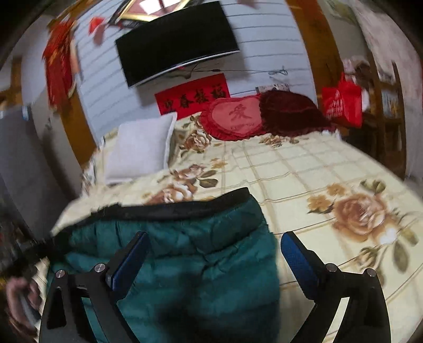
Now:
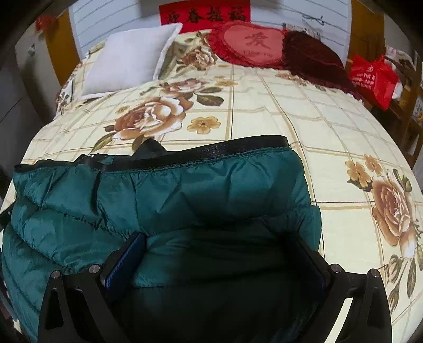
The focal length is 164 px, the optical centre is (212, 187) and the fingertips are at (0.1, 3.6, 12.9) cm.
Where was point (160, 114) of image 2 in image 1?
[175, 198]
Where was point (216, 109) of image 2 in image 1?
[213, 189]
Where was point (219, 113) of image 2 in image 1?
[215, 192]
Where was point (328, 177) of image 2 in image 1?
[291, 215]
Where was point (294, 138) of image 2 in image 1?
[265, 197]
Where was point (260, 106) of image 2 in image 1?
[242, 180]
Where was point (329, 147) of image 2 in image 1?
[294, 193]
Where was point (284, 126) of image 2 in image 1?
[259, 190]
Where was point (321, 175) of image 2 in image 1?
[286, 215]
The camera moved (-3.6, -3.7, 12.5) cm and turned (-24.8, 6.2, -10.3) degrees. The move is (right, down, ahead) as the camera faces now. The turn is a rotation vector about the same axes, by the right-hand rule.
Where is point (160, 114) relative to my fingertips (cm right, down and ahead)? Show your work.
In image 1: (175, 198)
Lens distortion: too large to triangulate
Estimated depth ~ 29.3 cm
Right of the camera ~ -10.6 cm
Down from the camera ~ -14.8 cm
Offset = (right, down, depth) - fingertips = (-10.6, -14.8, 29.3) - (0.1, 3.6, 12.9) = (-10.7, -18.4, 16.4) cm
Between the fingers? no
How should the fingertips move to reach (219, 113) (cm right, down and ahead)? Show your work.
In image 1: (215, 192)
Lens distortion: small
Without the rotation = (215, 192) rotated by (24.8, -6.2, 10.3) degrees = (202, 116)
Disparity in x = 202 - 219 = -17 px
Pixels from centre = 202 - 212 = -10 px
Depth = (focal length * move right - pixels from centre * move ahead) / disparity = (164 * (-3.6) - (-10) * 12.5) / (-17) = (-590.4 - (-125)) / (-17) = -465.4 / (-17) = 27.4 cm
Right of the camera ~ 1.2 cm
Down from the camera ~ -13.5 cm
Offset = (right, down, depth) - fingertips = (1.2, -13.5, 27.4) - (0.1, 3.6, 12.9) = (1.1, -17.1, 14.5) cm
Between the fingers? no
